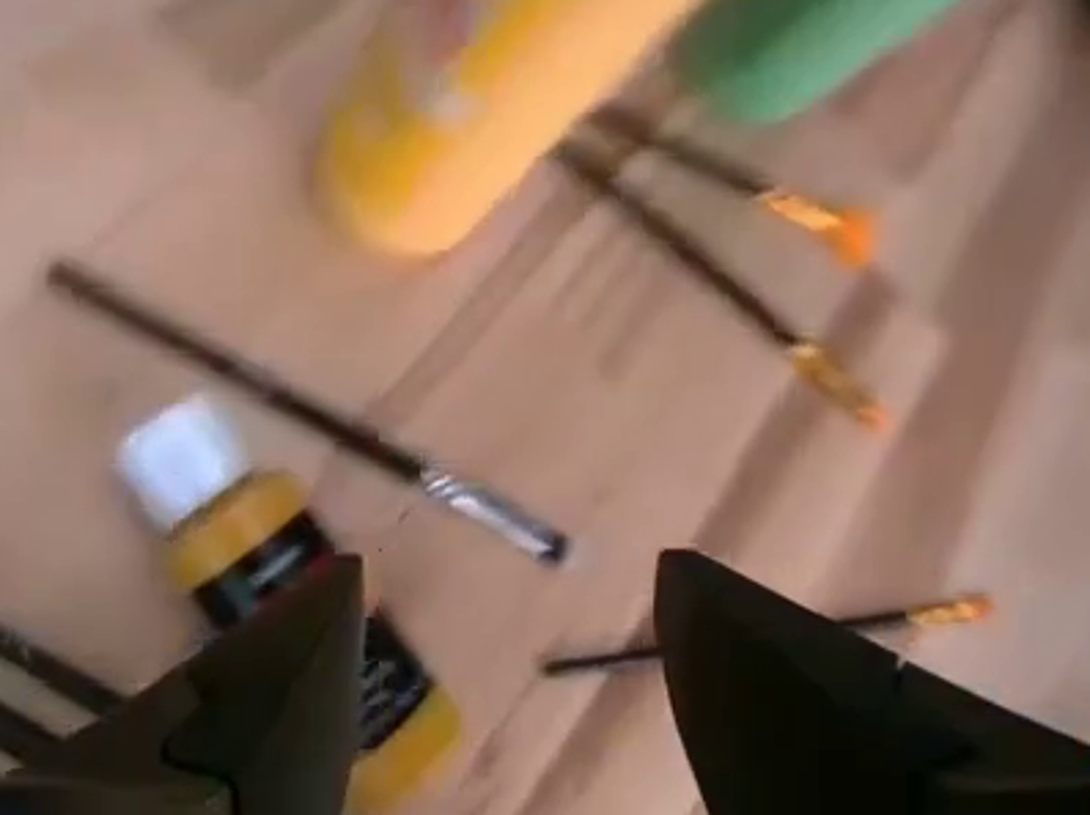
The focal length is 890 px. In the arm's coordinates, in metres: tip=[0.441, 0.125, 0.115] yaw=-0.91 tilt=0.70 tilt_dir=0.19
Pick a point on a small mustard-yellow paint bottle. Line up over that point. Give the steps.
Small mustard-yellow paint bottle: pixel (248, 541)
Spot straight below the gripper: (309, 622)
Error right in the picture: about -0.021 m
Error up in the picture: about 0.015 m
Picture right, in the arm's axes = (cos(yaw), sin(yaw)) = (cos(-0.91), sin(-0.91)) = (0.614, -0.790)
Picture up, in the arm's axes = (-sin(yaw), cos(yaw)) = (0.790, 0.614)
Move = error right * picture right + error up * picture up = -0.021 * (0.614, -0.790) + 0.015 * (0.790, 0.614) = (-0.001, 0.026) m
Goal = tip + move = (0.441, 0.125) + (-0.001, 0.026) = (0.440, 0.151) m
Length of the move = sqrt((-0.001)^2 + 0.026^2) = 0.026 m
Lined up to begin with (within 0.02 m)? 0.026 >= 0.02, so no
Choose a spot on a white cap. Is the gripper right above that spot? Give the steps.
White cap: pixel (182, 456)
Spot straight below the gripper: (309, 622)
Error right in the picture: about -0.035 m
Error up in the picture: about 0.033 m
Picture right, in the arm's axes = (cos(yaw), sin(yaw)) = (cos(-0.91), sin(-0.91)) = (0.614, -0.790)
Picture up, in the arm's axes = (-sin(yaw), cos(yaw)) = (0.790, 0.614)
Move = error right * picture right + error up * picture up = -0.035 * (0.614, -0.790) + 0.033 * (0.790, 0.614) = (0.005, 0.048) m
Goal = tip + move = (0.441, 0.125) + (0.005, 0.048) = (0.446, 0.173) m
Length of the move = sqrt(0.005^2 + 0.048^2) = 0.048 m
Lined up (within 0.02 m)? 0.048 >= 0.02, so no
